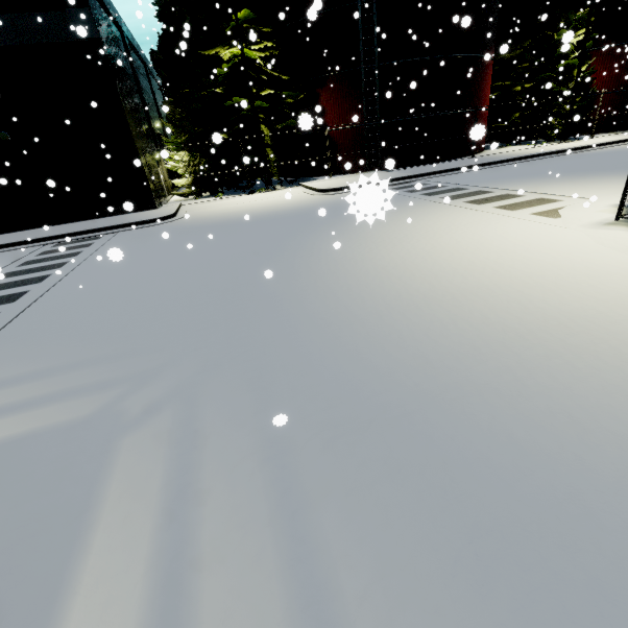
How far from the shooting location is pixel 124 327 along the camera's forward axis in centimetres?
588

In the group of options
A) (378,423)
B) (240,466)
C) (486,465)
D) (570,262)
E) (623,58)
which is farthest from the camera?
(623,58)

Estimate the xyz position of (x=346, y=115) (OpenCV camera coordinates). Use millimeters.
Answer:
(2218, -13304, 22652)

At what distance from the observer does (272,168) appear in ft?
73.2

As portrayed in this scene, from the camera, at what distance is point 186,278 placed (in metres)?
7.91

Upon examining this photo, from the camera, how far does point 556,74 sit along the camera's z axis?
25.4m

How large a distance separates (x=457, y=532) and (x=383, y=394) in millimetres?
1440

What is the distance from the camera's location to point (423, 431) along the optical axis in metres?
2.99

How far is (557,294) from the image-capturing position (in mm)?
4914

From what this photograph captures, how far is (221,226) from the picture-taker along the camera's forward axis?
1308cm

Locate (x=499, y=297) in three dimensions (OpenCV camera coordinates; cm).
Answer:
(283, -24, 506)

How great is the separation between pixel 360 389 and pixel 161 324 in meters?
3.85

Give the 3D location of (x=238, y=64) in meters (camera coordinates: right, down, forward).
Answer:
(-4.46, -14.75, 20.13)

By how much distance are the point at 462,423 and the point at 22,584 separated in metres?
3.55

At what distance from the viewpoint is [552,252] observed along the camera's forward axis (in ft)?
21.0

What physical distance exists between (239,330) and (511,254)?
5.50 m

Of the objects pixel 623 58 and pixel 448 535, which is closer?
pixel 448 535

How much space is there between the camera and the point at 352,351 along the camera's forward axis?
428cm

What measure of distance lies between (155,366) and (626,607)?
4835 mm

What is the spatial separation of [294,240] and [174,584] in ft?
28.1

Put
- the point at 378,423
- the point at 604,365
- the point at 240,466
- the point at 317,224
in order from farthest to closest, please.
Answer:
the point at 317,224 > the point at 604,365 > the point at 378,423 > the point at 240,466

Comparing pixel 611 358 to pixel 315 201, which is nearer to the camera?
pixel 611 358

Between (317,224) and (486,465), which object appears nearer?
(486,465)
